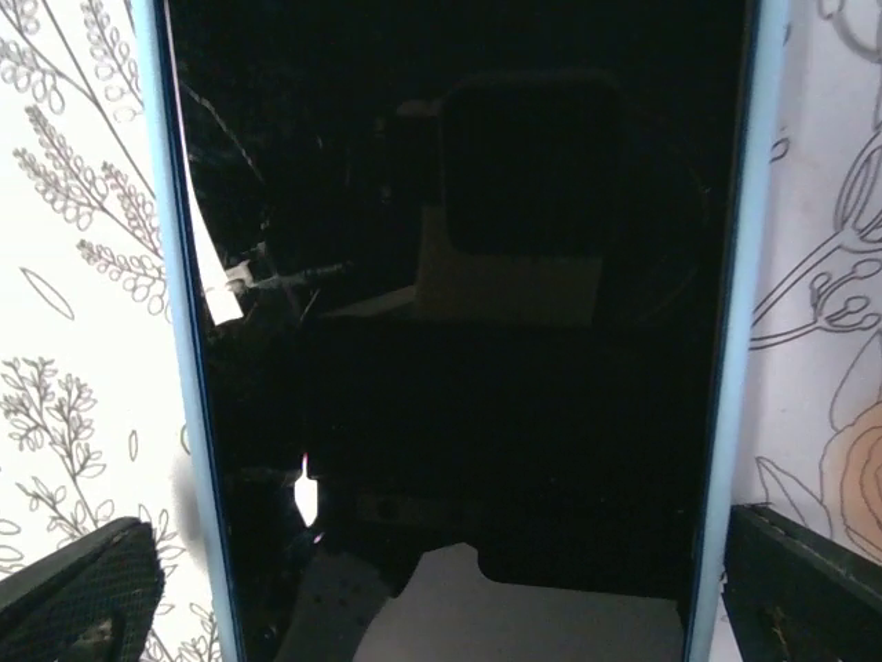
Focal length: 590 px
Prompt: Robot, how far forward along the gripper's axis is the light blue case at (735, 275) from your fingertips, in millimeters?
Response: 5

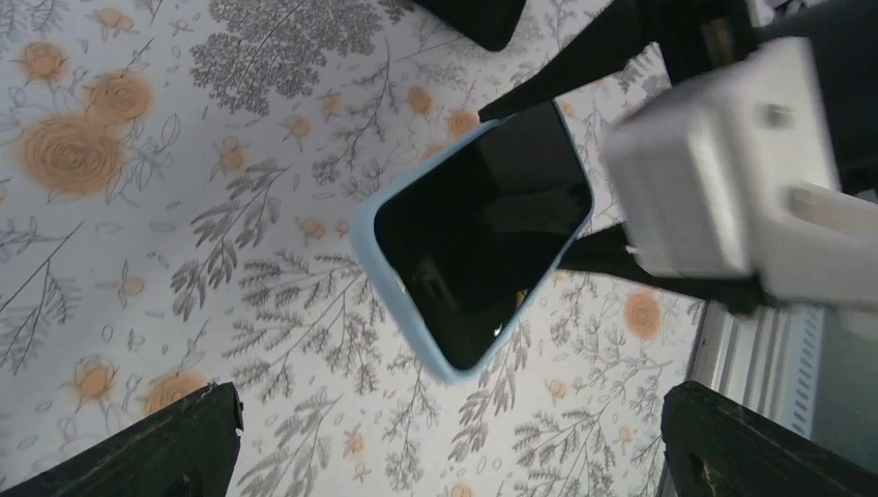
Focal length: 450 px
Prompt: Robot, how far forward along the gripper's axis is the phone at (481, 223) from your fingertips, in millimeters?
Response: 91

